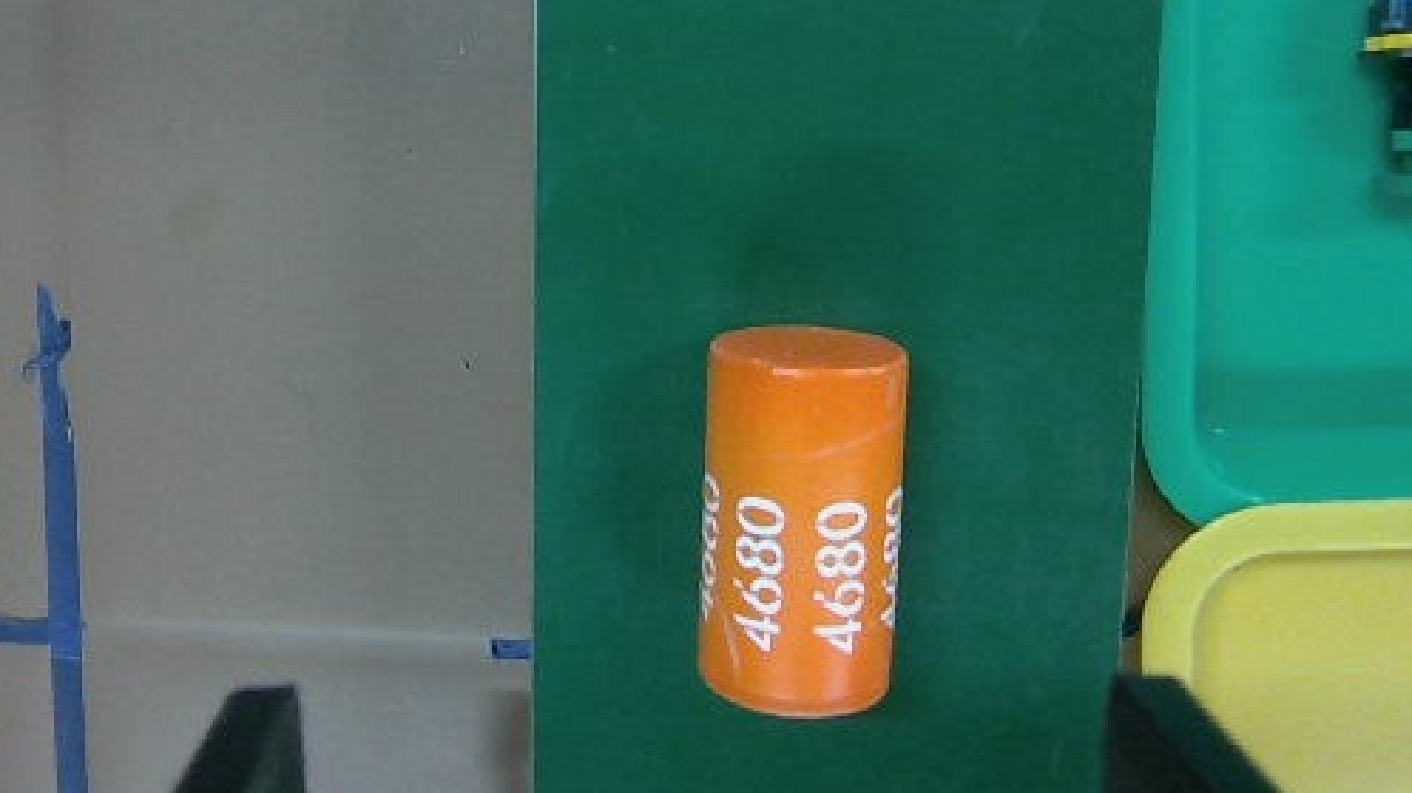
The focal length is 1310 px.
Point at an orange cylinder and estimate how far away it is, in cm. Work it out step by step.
Pixel: (805, 399)
Opposite edges: (792, 714), (810, 328)
Apparent span = sqrt((810 - 792)^2 + (714 - 328)^2) = 386 px
Real span: about 8.8 cm
Distance = focal length * real span / apparent span = 1310 * 8.8 / 386 = 29.9 cm
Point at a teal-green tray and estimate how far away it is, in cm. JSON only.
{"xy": [1322, 351], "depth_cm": 38.4}
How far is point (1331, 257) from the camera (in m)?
0.38
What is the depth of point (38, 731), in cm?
42.7
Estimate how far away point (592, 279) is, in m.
0.32
